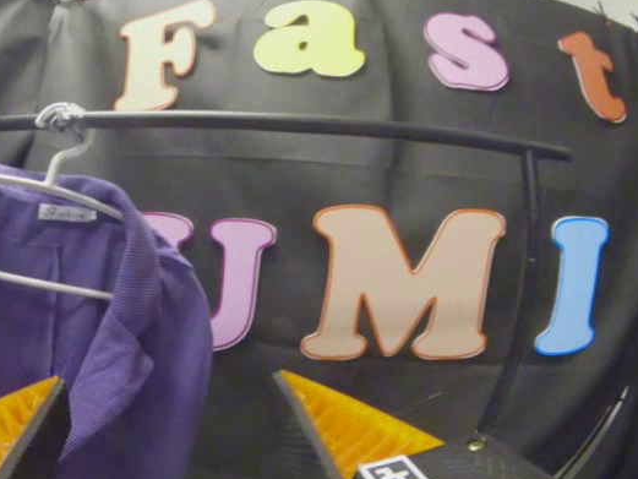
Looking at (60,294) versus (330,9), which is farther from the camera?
(330,9)

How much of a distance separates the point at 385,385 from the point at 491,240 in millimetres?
345

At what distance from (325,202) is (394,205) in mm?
129

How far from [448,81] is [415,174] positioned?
279 mm

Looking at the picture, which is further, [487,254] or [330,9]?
[330,9]

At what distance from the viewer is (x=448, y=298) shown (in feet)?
2.230

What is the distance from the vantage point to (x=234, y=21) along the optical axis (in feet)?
2.628

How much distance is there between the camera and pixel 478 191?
705 millimetres

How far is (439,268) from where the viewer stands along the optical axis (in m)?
0.681

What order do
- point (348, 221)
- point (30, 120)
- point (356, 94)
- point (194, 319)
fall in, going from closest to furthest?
point (30, 120) < point (194, 319) < point (348, 221) < point (356, 94)

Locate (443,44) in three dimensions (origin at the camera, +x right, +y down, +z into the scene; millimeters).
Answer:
(341, -487, 791)

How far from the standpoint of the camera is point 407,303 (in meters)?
0.677

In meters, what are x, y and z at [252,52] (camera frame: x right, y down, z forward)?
(-0.117, -0.476, 0.783)

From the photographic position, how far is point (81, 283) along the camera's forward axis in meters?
0.307

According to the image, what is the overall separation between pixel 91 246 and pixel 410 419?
0.659 m

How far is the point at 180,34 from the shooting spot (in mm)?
792

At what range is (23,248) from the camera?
10.53 inches

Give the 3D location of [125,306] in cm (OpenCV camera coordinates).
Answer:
(-17.4, 7.4, 32.1)

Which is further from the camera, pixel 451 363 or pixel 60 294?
pixel 451 363

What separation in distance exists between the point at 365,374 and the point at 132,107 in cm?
80.5

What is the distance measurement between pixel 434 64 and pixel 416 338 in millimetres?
634

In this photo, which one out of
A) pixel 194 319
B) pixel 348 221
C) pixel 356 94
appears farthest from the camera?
pixel 356 94

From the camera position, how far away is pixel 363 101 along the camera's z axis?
0.756 metres
